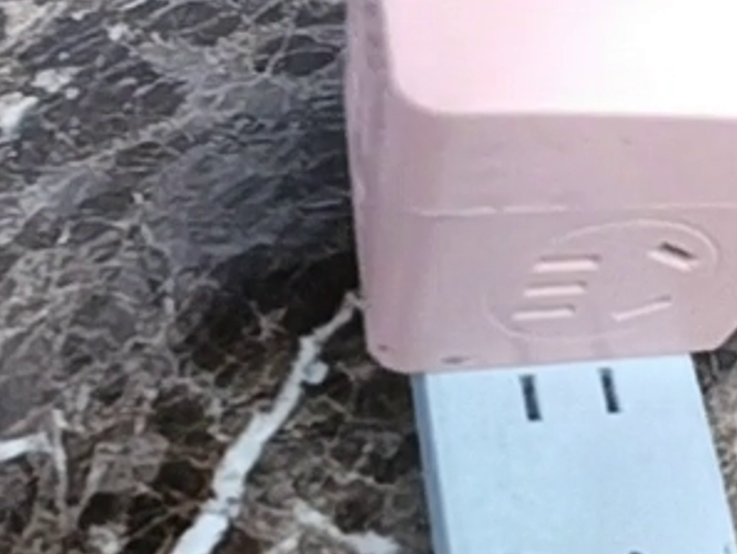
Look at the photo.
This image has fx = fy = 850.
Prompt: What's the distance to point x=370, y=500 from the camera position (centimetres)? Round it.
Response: 14 cm.

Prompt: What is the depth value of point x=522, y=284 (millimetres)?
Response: 105 mm.

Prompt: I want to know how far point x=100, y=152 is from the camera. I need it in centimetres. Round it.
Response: 18 cm.

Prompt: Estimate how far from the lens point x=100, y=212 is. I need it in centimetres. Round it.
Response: 17 cm.

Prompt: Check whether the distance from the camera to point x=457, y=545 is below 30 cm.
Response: Yep.

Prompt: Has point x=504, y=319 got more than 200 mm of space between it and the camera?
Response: Nope.

